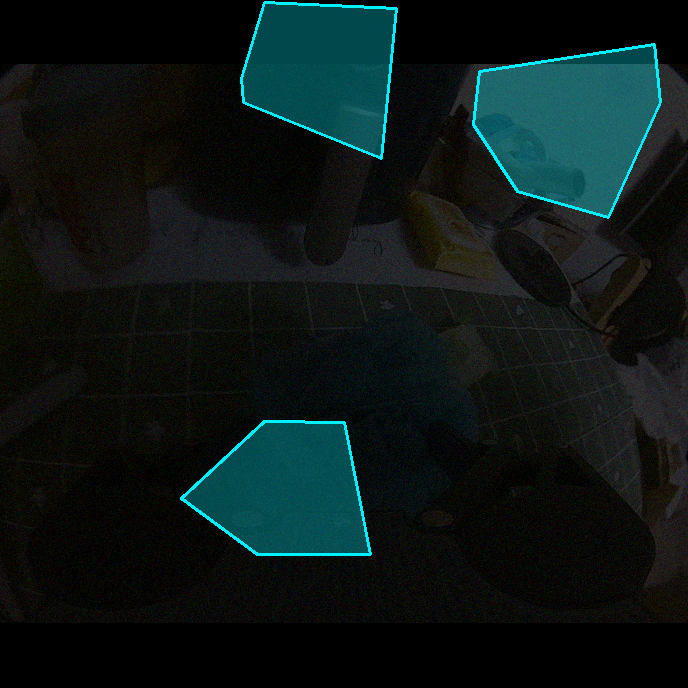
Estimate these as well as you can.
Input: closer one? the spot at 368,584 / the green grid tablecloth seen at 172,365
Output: the spot at 368,584
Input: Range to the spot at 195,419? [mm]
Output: 190 millimetres
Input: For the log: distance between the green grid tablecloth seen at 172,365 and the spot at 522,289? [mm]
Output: 420 millimetres
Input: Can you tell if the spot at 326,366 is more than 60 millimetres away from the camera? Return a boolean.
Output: true
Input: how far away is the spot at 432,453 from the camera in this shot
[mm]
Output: 118 millimetres
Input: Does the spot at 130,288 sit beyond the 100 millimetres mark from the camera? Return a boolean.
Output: true
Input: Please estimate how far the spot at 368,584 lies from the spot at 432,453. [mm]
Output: 81 millimetres
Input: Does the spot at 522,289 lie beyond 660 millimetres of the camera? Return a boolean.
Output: false
